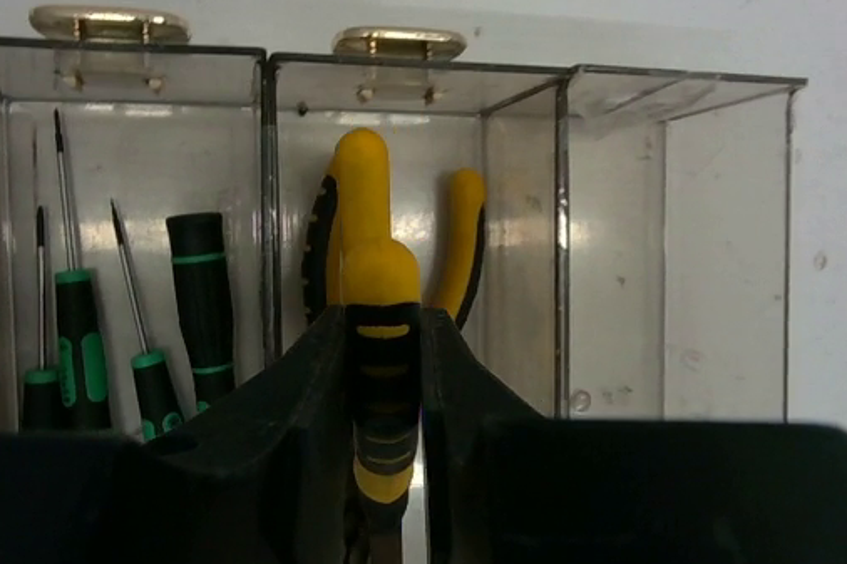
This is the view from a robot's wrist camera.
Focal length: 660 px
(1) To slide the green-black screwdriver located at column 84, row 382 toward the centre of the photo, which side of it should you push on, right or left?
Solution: left
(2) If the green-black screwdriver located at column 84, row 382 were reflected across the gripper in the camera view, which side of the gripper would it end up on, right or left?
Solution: right
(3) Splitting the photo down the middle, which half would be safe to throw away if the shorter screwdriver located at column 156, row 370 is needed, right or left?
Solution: right
